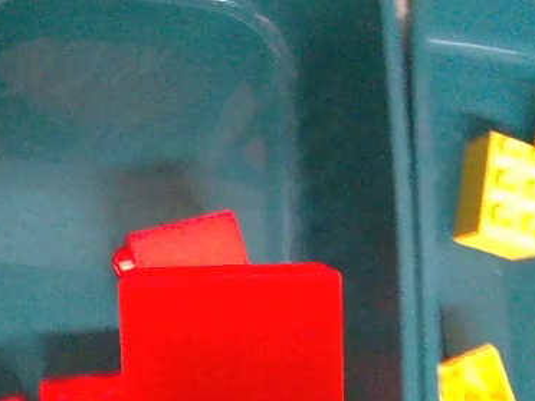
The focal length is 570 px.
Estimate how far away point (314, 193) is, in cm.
23.1
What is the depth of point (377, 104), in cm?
19.4
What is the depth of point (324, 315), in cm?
7.1
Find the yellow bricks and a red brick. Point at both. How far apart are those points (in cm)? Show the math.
Yellow bricks: pixel (504, 194), depth ≈ 24.3 cm
Red brick: pixel (230, 394), depth ≈ 7.1 cm
Difference in the image plane ≈ 12.7 cm
Depth difference = 24.3 − 7.1 = 17.2 cm
Distance = √(difference in the image plane² + depth difference²) = √(12.7² + 17.2²) = 21.4 cm
